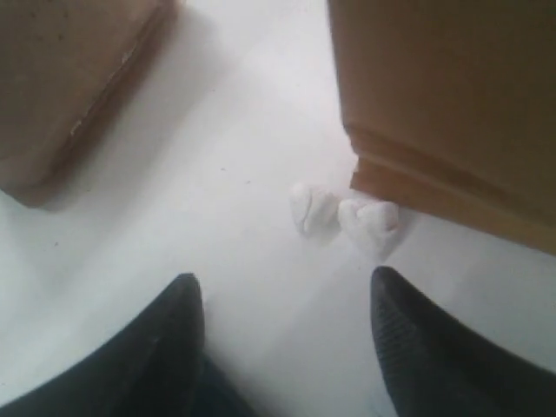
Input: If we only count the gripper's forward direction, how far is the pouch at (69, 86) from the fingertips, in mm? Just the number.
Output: 86
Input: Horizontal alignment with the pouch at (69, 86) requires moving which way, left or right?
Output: left
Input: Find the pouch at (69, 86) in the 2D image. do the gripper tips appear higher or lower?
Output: lower
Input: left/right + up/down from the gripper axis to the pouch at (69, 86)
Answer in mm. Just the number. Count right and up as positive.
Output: (-88, 51)
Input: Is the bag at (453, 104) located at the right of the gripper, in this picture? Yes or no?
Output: yes
